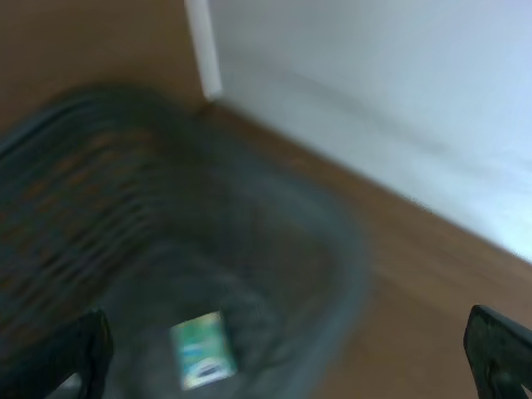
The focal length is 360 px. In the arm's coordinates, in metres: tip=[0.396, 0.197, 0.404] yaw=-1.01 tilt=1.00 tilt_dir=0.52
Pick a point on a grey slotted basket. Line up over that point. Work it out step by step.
Grey slotted basket: at (119, 214)
Spot straight below the gripper: (265, 398)
Error right in the picture ~ -0.185 m
Error up in the picture ~ 0.186 m
Picture right, in the arm's axes = (cos(yaw), sin(yaw)) = (cos(-1.01), sin(-1.01)) = (0.532, -0.847)
Picture up, in the arm's axes = (-sin(yaw), cos(yaw)) = (0.847, 0.532)
Move = error right * picture right + error up * picture up = -0.185 * (0.532, -0.847) + 0.186 * (0.847, 0.532) = (0.059, 0.256) m
Goal = tip + move = (0.396, 0.197) + (0.059, 0.256) = (0.455, 0.453) m
Distance to move = sqrt(0.059**2 + 0.256**2) = 0.263 m
Lined up before moving (within 0.02 m)? 0.263 >= 0.02, so no
